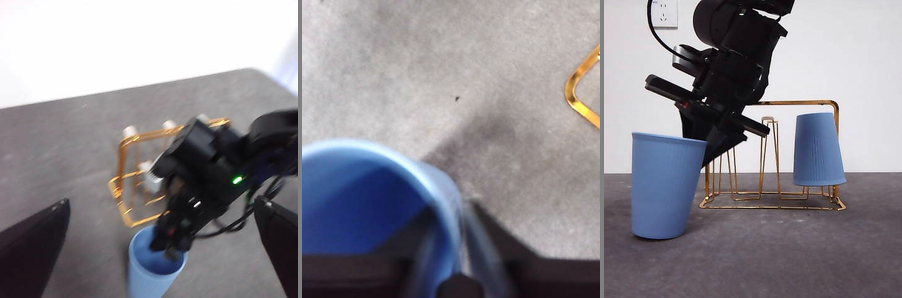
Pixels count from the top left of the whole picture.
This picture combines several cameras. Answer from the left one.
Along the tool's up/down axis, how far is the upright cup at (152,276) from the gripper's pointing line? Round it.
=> Down 22 cm.
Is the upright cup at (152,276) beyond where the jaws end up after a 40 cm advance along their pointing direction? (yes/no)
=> No.
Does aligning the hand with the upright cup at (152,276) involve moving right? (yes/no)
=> No.
